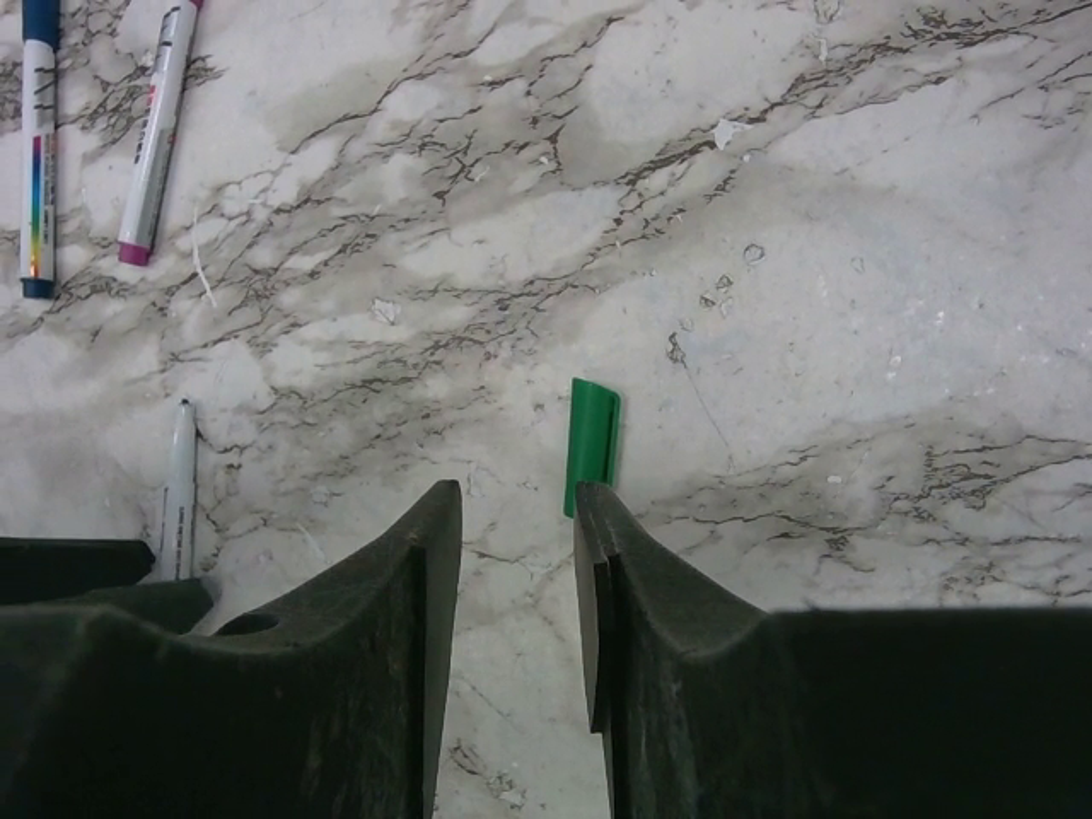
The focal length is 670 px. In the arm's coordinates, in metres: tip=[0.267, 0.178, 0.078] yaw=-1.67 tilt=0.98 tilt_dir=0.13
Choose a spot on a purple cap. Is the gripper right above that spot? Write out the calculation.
Purple cap: at (130, 255)
Spot straight below the gripper: (589, 481)
Error right in the picture: about -0.173 m
Error up in the picture: about 0.084 m
Picture right, in the arm's axes = (cos(yaw), sin(yaw)) = (cos(-1.67), sin(-1.67)) = (-0.099, -0.995)
Picture up, in the arm's axes = (-sin(yaw), cos(yaw)) = (0.995, -0.099)
Move = error right * picture right + error up * picture up = -0.173 * (-0.099, -0.995) + 0.084 * (0.995, -0.099) = (0.101, 0.164) m
Goal = tip + move = (0.267, 0.178) + (0.101, 0.164) = (0.368, 0.342) m
Distance to move = sqrt(0.101^2 + 0.164^2) = 0.193 m
Lined up (within 0.02 m)? 0.193 >= 0.02, so no
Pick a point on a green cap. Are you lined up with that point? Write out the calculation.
Green cap: at (598, 405)
Spot straight below the gripper: (589, 481)
Error right in the picture: about 0.005 m
Error up in the picture: about 0.023 m
Picture right, in the arm's axes = (cos(yaw), sin(yaw)) = (cos(-1.67), sin(-1.67)) = (-0.099, -0.995)
Picture up, in the arm's axes = (-sin(yaw), cos(yaw)) = (0.995, -0.099)
Move = error right * picture right + error up * picture up = 0.005 * (-0.099, -0.995) + 0.023 * (0.995, -0.099) = (0.022, -0.007) m
Goal = tip + move = (0.267, 0.178) + (0.022, -0.007) = (0.289, 0.171) m
Distance to move = sqrt(0.022^2 + (-0.007)^2) = 0.023 m
Lined up (within 0.02 m)? 0.023 >= 0.02, so no
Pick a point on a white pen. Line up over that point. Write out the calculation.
White pen: at (180, 495)
Spot straight below the gripper: (589, 481)
Error right in the picture: about -0.159 m
Error up in the picture: about -0.006 m
Picture right, in the arm's axes = (cos(yaw), sin(yaw)) = (cos(-1.67), sin(-1.67)) = (-0.099, -0.995)
Picture up, in the arm's axes = (-sin(yaw), cos(yaw)) = (0.995, -0.099)
Move = error right * picture right + error up * picture up = -0.159 * (-0.099, -0.995) + (-0.006) * (0.995, -0.099) = (0.010, 0.159) m
Goal = tip + move = (0.267, 0.178) + (0.010, 0.159) = (0.277, 0.337) m
Distance to move = sqrt(0.010^2 + 0.159^2) = 0.159 m
Lined up before moving (within 0.02 m)? 0.159 >= 0.02, so no
